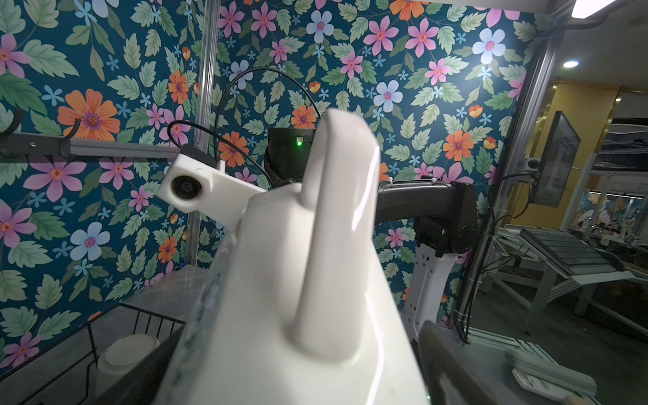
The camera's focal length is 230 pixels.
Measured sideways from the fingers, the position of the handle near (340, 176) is 0.7 centimeters right.
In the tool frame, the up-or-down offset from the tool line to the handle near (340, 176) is 6.7 centimeters up.
